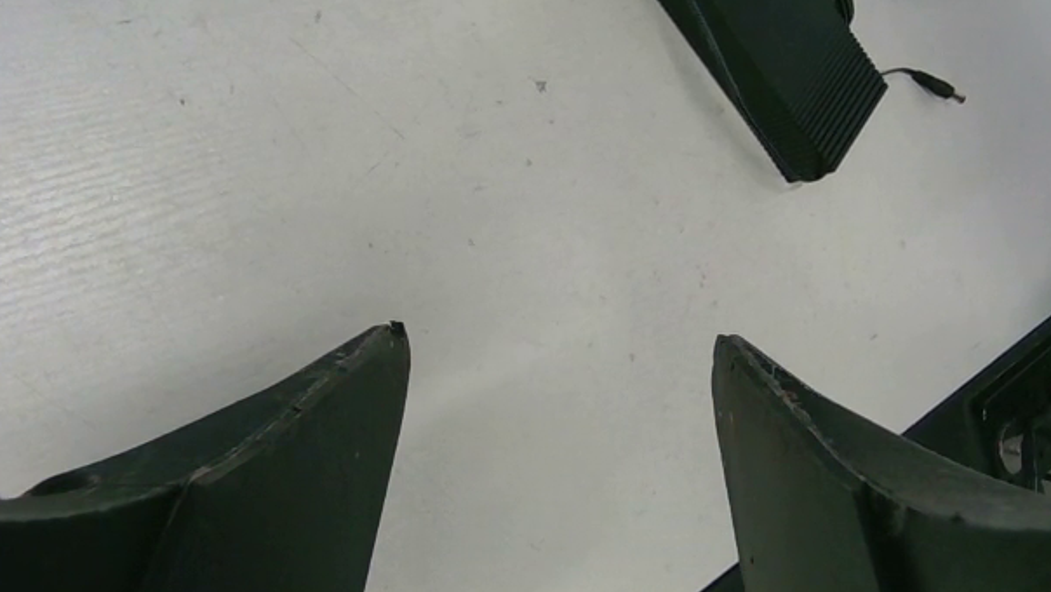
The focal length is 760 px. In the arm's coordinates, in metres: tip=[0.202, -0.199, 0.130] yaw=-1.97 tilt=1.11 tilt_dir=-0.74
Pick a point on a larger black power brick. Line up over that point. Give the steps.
Larger black power brick: pixel (810, 80)
Spot straight below the gripper: (364, 344)
Offset right in the picture ≈ 0.186 m
Offset up in the picture ≈ 0.120 m
Picture right, in the arm's axes = (cos(yaw), sin(yaw)) = (cos(-1.97), sin(-1.97)) = (-0.389, -0.921)
Picture up, in the arm's axes = (-sin(yaw), cos(yaw)) = (0.921, -0.389)
Move = offset right × picture right + offset up × picture up = 0.186 × (-0.389, -0.921) + 0.120 × (0.921, -0.389) = (0.038, -0.218) m
New position = tip + move = (0.202, -0.199) + (0.038, -0.218) = (0.240, -0.417) m
Length of the move = √(0.038² + (-0.218)²) = 0.221 m
Lined up before moving (within 0.02 m)? 0.221 ≥ 0.02, so no
